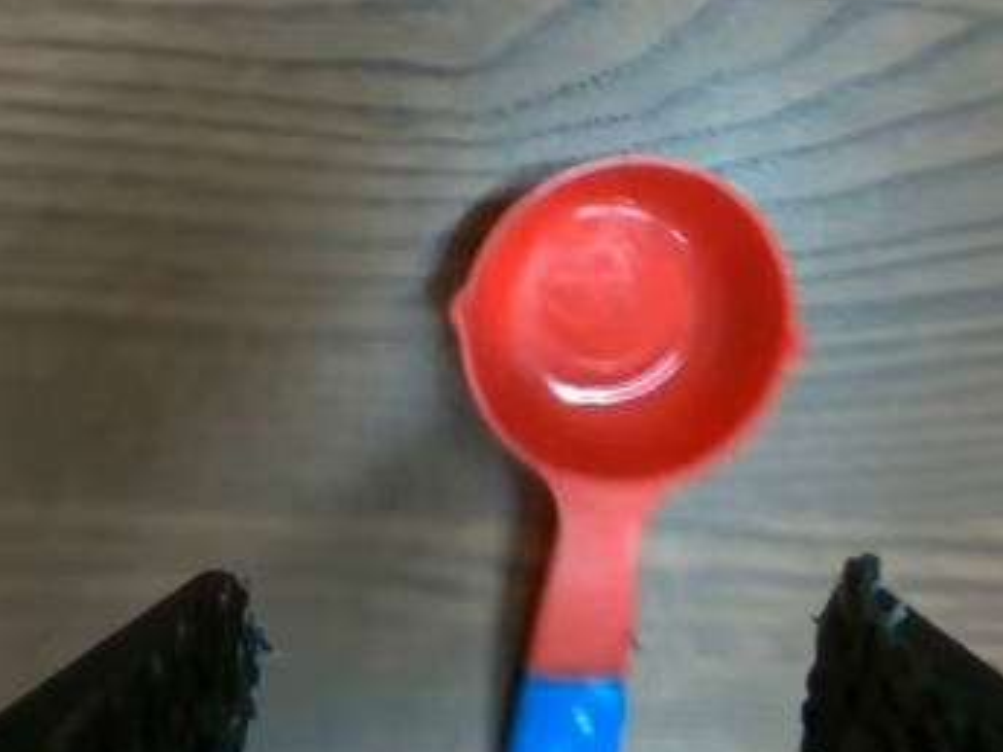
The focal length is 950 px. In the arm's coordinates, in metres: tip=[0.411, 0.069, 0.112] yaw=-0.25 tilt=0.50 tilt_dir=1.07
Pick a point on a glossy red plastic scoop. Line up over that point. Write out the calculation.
Glossy red plastic scoop: pixel (622, 313)
Where the gripper would land: (476, 458)
Gap right in the picture ≈ 0.030 m
Gap up in the picture ≈ 0.032 m
Picture right, in the arm's axes = (cos(yaw), sin(yaw)) = (cos(-0.25), sin(-0.25)) = (0.969, -0.247)
Picture up, in the arm's axes = (-sin(yaw), cos(yaw)) = (0.247, 0.969)
Move = gap right · picture right + gap up · picture up = 0.030 · (0.969, -0.247) + 0.032 · (0.247, 0.969) = (0.037, 0.024) m
New position = tip + move = (0.411, 0.069) + (0.037, 0.024) = (0.448, 0.093) m
Distance to move = √(0.037² + 0.024²) = 0.044 m
Lined up to begin with (within 0.02 m)? 0.044 ≥ 0.02, so no
